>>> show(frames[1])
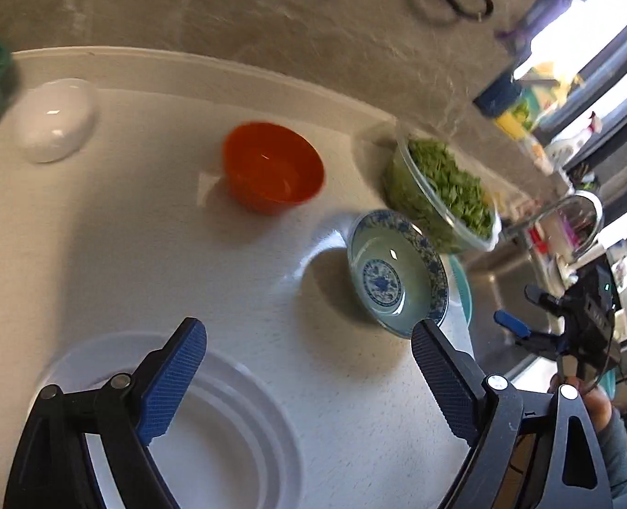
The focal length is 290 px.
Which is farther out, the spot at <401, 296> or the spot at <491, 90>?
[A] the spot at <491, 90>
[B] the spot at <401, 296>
A
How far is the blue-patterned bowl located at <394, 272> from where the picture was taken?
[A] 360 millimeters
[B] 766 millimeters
A
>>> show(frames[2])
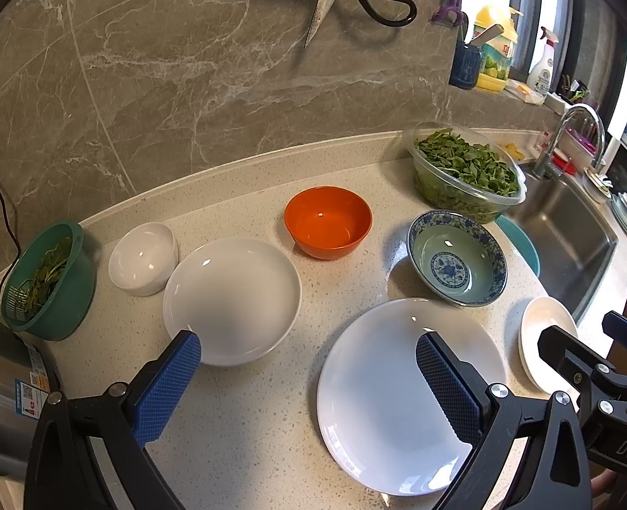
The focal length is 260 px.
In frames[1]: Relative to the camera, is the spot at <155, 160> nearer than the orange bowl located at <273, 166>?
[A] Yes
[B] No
A
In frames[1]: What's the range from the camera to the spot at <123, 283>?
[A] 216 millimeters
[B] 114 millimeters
A
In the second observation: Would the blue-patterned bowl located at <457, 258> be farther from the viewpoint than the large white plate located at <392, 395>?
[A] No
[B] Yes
B
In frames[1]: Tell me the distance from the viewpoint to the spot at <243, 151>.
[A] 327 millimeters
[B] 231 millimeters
A
